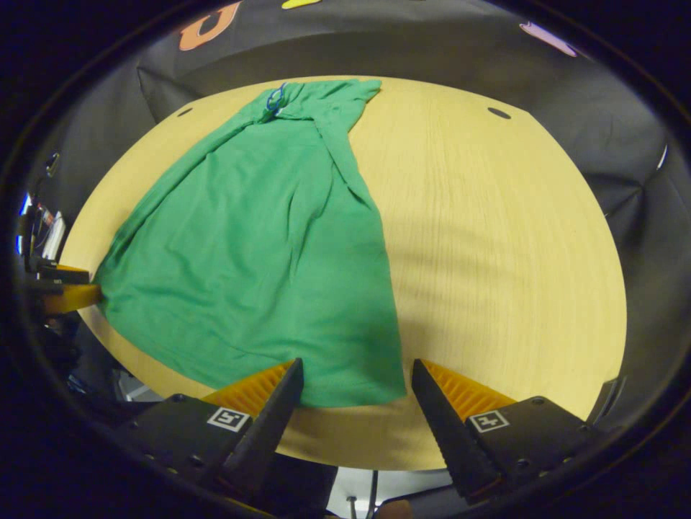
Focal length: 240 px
**Question:** What is the true 3D distance from the spot at pixel <317, 324> to the spot at pixel <221, 257> (cm)? No need to be exact.
**Answer:** around 10 cm

**Question:** Based on this photo, what's the distance between the spot at pixel <350, 366> and the spot at pixel <255, 271> (cm)? No need to be exact.
**Answer:** around 10 cm

**Question:** What's the camera depth reading for the spot at pixel <317, 324> (cm)? No need to be exact.
**Answer:** around 15 cm

**Question:** Please report the distance between the lens and the spot at pixel <488, 267>. In cm, please. No need to be exact.
**Answer:** around 16 cm

